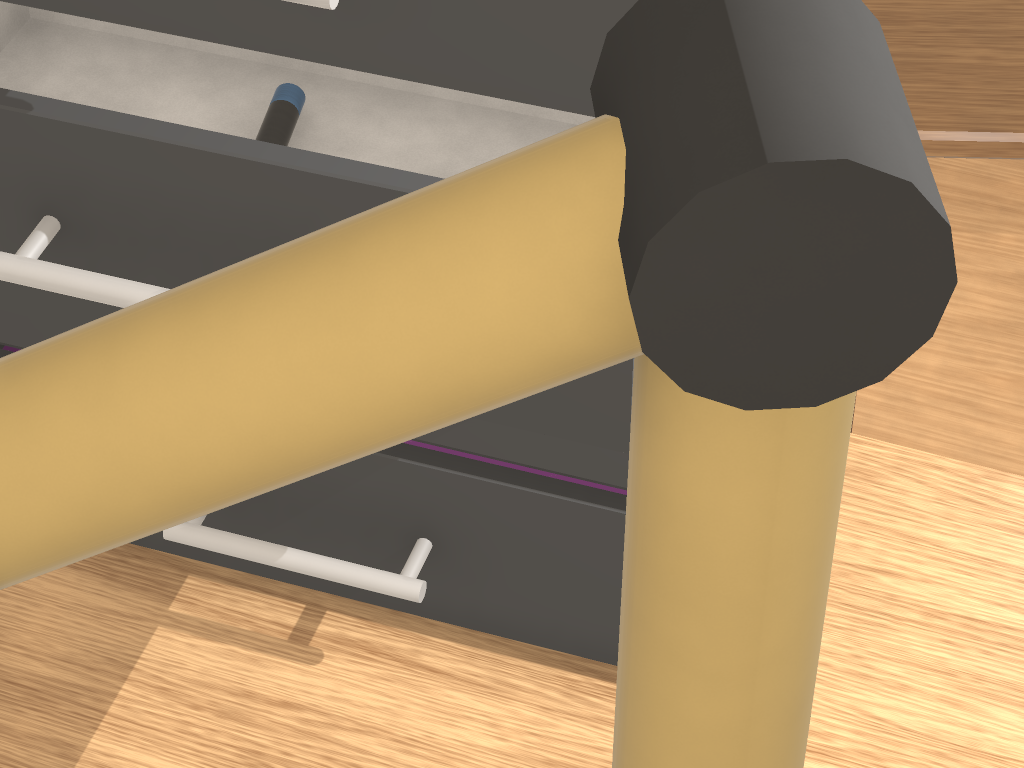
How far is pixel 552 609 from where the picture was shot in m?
1.168

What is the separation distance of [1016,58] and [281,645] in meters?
1.287

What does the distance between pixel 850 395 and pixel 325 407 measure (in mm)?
152

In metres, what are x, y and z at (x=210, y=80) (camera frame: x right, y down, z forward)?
(-0.140, -0.141, 1.118)

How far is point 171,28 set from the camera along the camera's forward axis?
36.53 inches

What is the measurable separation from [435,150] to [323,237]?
395 mm

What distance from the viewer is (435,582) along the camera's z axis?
118.4cm

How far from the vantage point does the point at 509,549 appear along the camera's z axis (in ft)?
3.773

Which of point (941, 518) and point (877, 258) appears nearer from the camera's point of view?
point (877, 258)

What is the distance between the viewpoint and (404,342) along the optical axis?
2.186 feet

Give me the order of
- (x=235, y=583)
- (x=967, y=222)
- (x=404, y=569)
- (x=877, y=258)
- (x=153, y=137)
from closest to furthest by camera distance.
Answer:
1. (x=877, y=258)
2. (x=153, y=137)
3. (x=404, y=569)
4. (x=235, y=583)
5. (x=967, y=222)

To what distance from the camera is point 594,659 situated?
1.183m

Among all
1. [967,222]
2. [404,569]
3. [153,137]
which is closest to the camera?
[153,137]

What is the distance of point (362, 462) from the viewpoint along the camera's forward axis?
1.144 metres

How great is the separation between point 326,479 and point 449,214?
1.666 feet

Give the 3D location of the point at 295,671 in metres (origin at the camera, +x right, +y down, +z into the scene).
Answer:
(-0.108, 0.143, 1.197)

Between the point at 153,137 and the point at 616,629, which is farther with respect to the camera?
the point at 616,629

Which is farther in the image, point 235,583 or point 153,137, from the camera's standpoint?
point 235,583

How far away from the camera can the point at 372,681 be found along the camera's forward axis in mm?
1192

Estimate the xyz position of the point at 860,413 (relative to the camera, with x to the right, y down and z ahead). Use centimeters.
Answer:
(37.4, 3.2, 257.8)

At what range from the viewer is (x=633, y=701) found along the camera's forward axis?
789 millimetres

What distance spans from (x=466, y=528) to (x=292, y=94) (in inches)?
8.81

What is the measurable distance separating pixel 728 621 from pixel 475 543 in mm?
425
